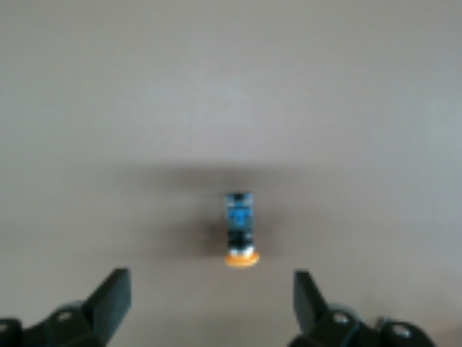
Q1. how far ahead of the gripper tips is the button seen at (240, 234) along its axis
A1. About 14.7 cm along the axis.

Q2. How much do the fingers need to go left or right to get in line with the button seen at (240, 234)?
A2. It comes to 2.0 cm to the right.

